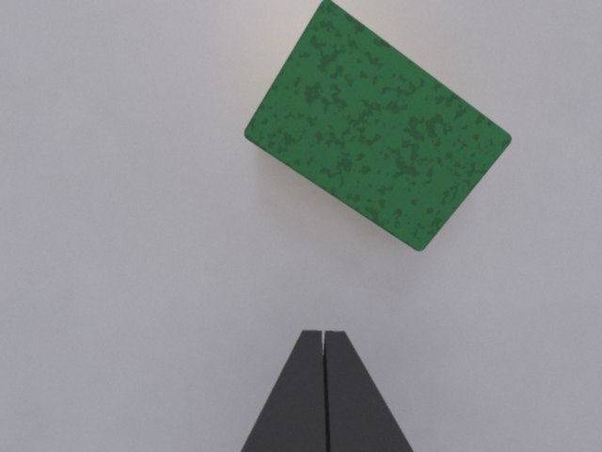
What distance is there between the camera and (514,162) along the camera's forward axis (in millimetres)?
198

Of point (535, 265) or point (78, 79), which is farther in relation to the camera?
point (535, 265)

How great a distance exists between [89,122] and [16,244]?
0.082m

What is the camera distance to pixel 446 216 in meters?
0.167

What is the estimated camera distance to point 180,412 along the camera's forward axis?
249 mm

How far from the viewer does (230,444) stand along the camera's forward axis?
10.08 inches

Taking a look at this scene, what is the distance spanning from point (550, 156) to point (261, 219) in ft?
0.491

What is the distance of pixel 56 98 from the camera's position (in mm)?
193

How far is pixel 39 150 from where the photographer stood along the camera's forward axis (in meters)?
0.200

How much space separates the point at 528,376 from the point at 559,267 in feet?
0.231

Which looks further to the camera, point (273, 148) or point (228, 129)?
point (228, 129)

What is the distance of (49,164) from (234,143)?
9.6 cm

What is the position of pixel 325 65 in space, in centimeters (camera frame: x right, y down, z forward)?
(0.9, -6.1, 15.0)

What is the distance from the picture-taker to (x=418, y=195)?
16.4 centimetres

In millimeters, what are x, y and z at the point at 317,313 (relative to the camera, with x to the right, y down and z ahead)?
(9, 50, 226)

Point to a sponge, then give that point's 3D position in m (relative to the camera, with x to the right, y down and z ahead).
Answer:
(374, 128), at (0.029, -0.039, 0.156)

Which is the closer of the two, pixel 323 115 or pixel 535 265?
pixel 323 115

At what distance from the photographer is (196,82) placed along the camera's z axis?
0.621ft
